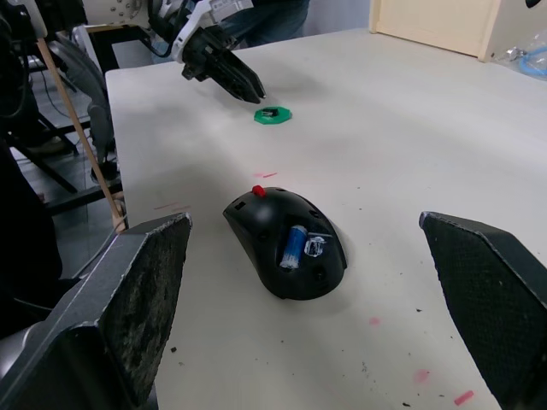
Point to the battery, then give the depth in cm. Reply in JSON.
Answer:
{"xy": [293, 245], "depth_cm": 21.6}

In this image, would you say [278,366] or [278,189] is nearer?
[278,366]

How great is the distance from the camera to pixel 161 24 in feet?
1.291

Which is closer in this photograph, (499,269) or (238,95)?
(499,269)

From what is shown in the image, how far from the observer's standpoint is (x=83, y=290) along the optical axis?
2.38 inches

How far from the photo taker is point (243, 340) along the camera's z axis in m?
0.188

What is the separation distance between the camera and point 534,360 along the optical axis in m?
0.062

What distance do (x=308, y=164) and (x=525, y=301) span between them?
274 mm

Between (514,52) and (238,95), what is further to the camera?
(514,52)

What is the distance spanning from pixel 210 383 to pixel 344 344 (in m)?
0.073

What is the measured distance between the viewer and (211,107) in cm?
46.6

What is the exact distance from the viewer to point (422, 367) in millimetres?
168

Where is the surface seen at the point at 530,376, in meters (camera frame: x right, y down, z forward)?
(0.048, 0.033, 0.062)

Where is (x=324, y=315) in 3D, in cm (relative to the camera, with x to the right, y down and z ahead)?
(2.9, 6.9, 19.8)

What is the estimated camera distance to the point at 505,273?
6.6 centimetres

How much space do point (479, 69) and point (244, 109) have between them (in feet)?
1.232

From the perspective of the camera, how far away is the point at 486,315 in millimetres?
72

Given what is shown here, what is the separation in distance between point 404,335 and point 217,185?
0.201 meters
